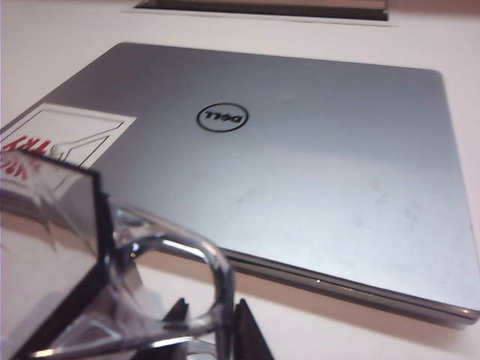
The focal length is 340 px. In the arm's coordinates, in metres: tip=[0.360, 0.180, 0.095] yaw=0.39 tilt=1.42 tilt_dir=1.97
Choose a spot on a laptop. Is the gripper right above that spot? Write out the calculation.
Laptop: pixel (300, 172)
Spot straight below the gripper: below the image
Error right in the image: about 0.040 m
Error up in the image: about 0.116 m
Image right, in the arm's axes = (cos(yaw), sin(yaw)) = (cos(0.39), sin(0.39)) = (0.925, 0.380)
Image up, in the arm's axes = (-sin(yaw), cos(yaw)) = (-0.380, 0.925)
Move = error right * image right + error up * image up = 0.040 * (0.925, 0.380) + 0.116 * (-0.380, 0.925) = (-0.007, 0.123) m
New position = tip + move = (0.360, 0.180) + (-0.007, 0.123) = (0.353, 0.303) m
Length of the move = sqrt((-0.007)^2 + 0.123^2) = 0.123 m
Lined up (within 0.02 m)? 0.123 >= 0.02, so no
